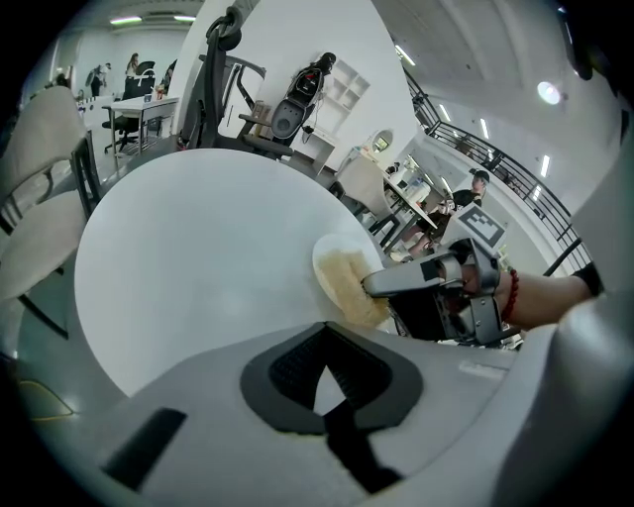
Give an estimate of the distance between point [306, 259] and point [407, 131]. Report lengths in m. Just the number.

4.01

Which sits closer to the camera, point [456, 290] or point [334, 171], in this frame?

point [456, 290]

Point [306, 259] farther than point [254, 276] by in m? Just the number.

0.05

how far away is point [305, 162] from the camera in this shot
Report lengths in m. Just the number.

2.62

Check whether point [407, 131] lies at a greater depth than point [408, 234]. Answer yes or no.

yes

